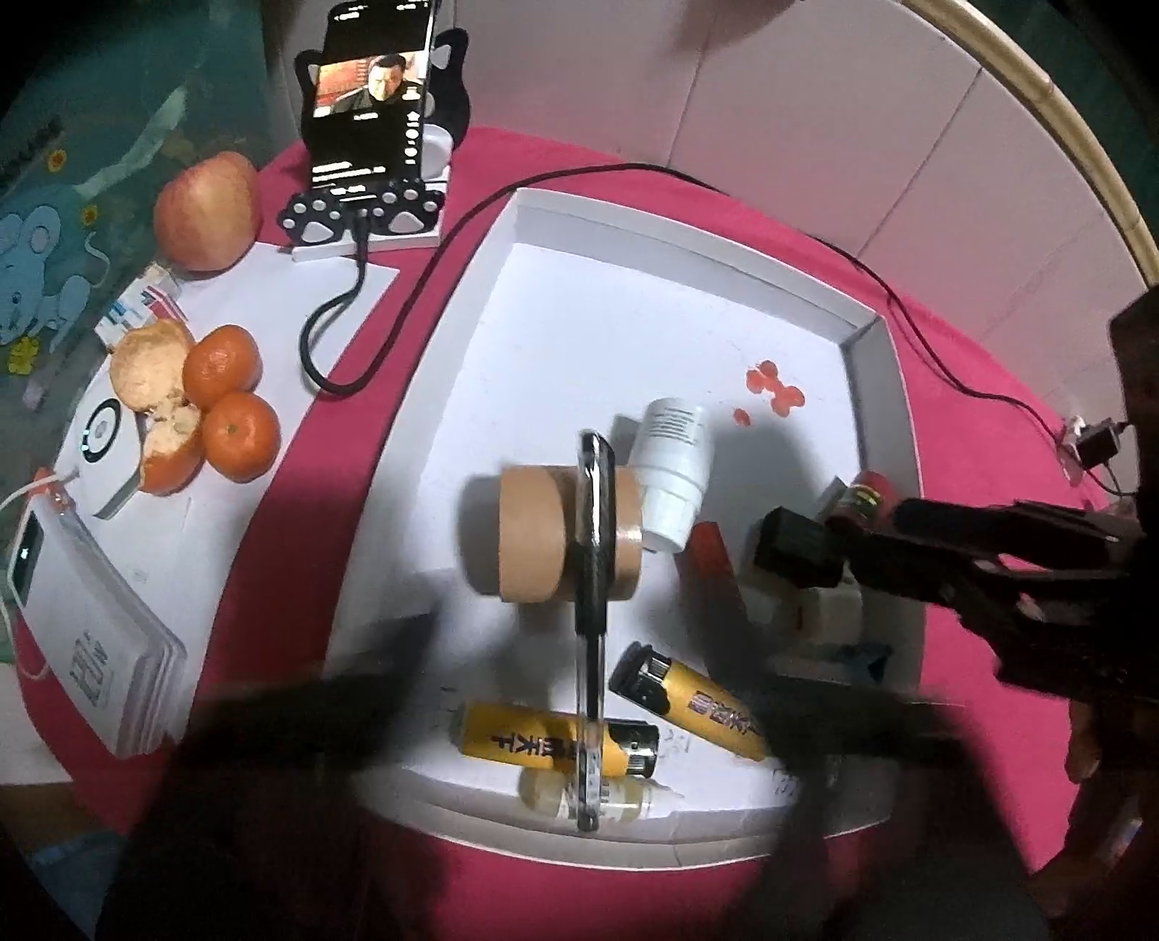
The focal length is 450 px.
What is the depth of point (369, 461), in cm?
19.3
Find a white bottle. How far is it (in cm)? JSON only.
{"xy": [670, 459], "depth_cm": 17.4}
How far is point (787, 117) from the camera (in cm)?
23.1
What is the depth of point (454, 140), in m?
0.247
